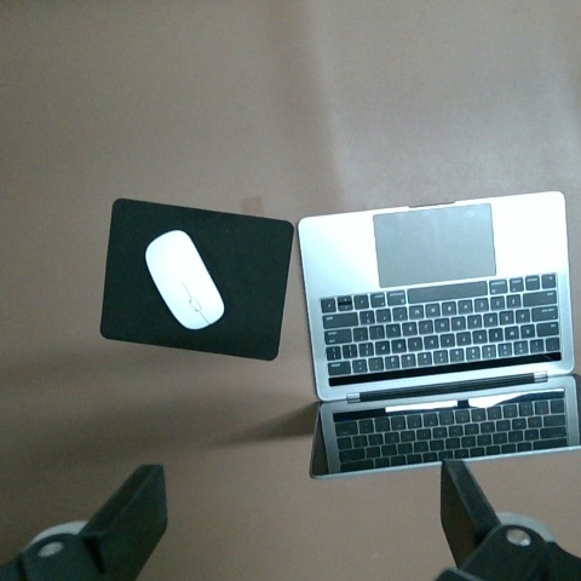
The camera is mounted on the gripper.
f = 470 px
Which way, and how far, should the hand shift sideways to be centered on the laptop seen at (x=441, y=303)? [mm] right by 131
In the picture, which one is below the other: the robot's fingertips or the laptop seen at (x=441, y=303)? the robot's fingertips
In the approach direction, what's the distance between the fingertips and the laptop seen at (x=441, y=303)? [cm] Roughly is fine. 38
